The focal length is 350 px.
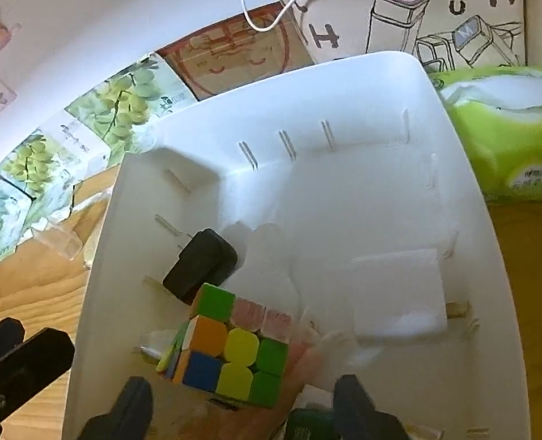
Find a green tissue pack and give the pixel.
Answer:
(523, 141)

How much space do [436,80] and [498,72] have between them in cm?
6.9

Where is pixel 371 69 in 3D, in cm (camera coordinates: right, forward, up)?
(7.6, 24.2, 11.7)

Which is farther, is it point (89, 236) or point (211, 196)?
point (89, 236)

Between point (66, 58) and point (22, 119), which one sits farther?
point (22, 119)

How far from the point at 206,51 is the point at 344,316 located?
1.072 feet

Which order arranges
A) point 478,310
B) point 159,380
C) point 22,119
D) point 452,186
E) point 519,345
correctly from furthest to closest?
1. point 22,119
2. point 159,380
3. point 452,186
4. point 478,310
5. point 519,345

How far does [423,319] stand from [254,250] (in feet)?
0.48

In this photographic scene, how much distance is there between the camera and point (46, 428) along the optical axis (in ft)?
0.86

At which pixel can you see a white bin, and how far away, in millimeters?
(505, 322), 117 millimeters

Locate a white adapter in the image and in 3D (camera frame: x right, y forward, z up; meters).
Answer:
(401, 294), at (0.076, 0.190, -0.040)

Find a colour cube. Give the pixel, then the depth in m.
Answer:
(233, 345), 0.168 m

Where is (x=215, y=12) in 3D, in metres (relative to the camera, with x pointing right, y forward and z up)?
(-0.054, 0.332, 0.232)

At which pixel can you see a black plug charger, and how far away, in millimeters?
(199, 268), 265 millimeters

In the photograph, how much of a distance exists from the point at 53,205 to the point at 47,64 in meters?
0.23

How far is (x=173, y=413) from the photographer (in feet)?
0.74

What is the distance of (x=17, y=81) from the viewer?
34.9 cm

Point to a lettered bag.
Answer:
(409, 11)

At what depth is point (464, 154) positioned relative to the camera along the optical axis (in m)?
0.16

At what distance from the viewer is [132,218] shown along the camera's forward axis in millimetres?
268

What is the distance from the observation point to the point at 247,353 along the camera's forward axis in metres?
0.17

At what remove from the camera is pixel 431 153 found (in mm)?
237

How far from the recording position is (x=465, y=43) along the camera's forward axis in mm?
220
